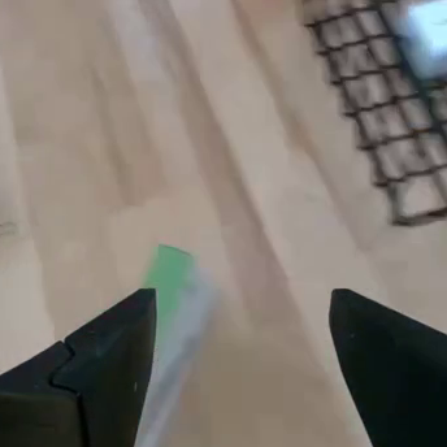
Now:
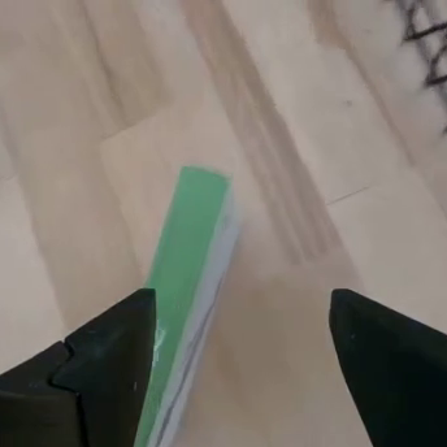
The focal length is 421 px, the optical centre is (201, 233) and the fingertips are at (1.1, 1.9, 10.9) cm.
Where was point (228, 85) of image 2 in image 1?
[214, 178]
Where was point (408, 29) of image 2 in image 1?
[362, 141]
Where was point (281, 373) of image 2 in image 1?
[247, 417]
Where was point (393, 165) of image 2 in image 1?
[346, 249]
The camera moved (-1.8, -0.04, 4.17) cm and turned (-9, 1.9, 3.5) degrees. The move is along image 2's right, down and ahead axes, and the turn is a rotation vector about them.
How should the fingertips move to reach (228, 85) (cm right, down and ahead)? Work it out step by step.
Match in image 1: (214, 178)
Lens distortion: small
Corrected for the turn = (214, 178) rotated by (9, -1.9, -3.5) degrees = (195, 109)
Parallax in x = 195 - 228 = -33 px
Pixels from centre = 195 - 201 = -6 px
Depth = (focal length × move right - pixels from centre × move ahead) / parallax = (421 × (-1.8) - (-6) × 4.17) / (-33) = (-757.8 - (-25.02)) / (-33) = -732.78 / (-33) = 22.2 cm
Right of the camera = (x - centre x) × depth / focal length = (228 - 201) × 22.2 / 421 = 1.4 cm
Down from the camera = (y - centre y) × depth / focal length = (85 - 233) × 22.2 / 421 = -7.8 cm
From the fingertips = (right, down, depth) - fingertips = (1.4, -7.8, 22.2) - (1.1, 1.9, 10.9) = (0.3, -9.7, 11.3) cm
Is that point where the fingertips would close? no
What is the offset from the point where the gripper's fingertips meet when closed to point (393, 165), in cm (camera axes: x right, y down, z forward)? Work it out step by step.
Match in image 1: (346, 249)
Lens distortion: small
Corrected for the turn = (346, 249) rotated by (9, -1.9, -3.5) degrees = (330, 174)
Parallax in x = 330 - 393 = -63 px
Pixels from centre = 330 - 201 = 129 px
Depth = (focal length × move right - pixels from centre × move ahead) / parallax = (421 × (-1.8) - 129 × 4.17) / (-63) = (-757.8 - 537.93) / (-63) = -1295.73 / (-63) = 20.6 cm
Right of the camera = (x - centre x) × depth / focal length = (393 - 201) × 20.6 / 421 = 9.4 cm
Down from the camera = (y - centre y) × depth / focal length = (165 - 233) × 20.6 / 421 = -3.3 cm
From the fingertips = (right, down, depth) - fingertips = (9.4, -3.3, 20.6) - (1.1, 1.9, 10.9) = (8.3, -5.2, 9.7) cm
Is that point where the fingertips would close? no
